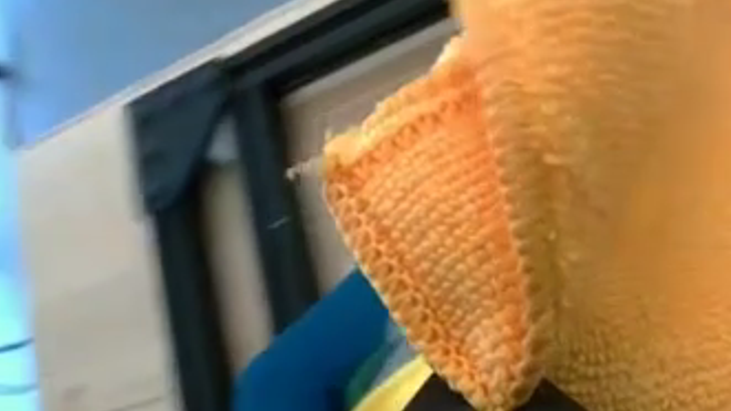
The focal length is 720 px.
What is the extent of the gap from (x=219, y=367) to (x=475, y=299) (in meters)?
0.249

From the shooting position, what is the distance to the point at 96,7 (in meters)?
1.698

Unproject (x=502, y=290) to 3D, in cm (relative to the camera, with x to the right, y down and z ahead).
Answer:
(1.9, 1.2, 9.6)

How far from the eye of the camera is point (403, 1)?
12.20 inches

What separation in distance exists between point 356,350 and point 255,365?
1.39 inches

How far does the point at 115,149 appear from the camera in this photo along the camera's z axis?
393mm

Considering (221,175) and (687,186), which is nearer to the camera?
(687,186)

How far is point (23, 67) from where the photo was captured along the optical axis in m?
1.799

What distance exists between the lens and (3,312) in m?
1.653

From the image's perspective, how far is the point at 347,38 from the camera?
1.051ft

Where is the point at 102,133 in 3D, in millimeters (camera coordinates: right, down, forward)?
(-139, -37, 400)

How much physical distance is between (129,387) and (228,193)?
0.360 feet

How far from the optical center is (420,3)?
30.5cm

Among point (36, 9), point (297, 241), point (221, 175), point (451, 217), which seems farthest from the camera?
point (36, 9)

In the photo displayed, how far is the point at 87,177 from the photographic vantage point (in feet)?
1.312

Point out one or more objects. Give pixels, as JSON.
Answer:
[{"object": "orange towel", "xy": [482, 345]}]

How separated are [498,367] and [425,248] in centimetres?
1.9

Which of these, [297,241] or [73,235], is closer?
[297,241]
